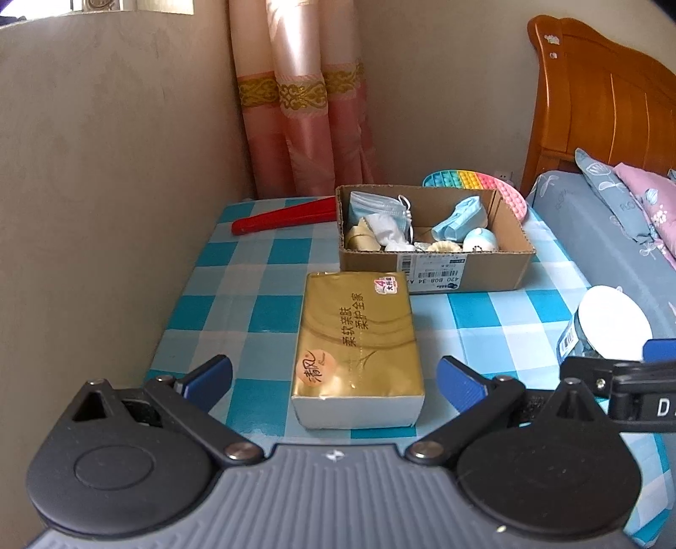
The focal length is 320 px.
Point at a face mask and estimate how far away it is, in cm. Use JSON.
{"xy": [468, 216], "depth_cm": 37.1}
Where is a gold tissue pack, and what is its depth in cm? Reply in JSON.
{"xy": [358, 376], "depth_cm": 21.5}
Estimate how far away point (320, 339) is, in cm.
24.0
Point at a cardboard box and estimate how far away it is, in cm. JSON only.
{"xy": [475, 271], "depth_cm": 32.3}
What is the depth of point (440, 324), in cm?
32.0
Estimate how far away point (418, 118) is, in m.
1.022
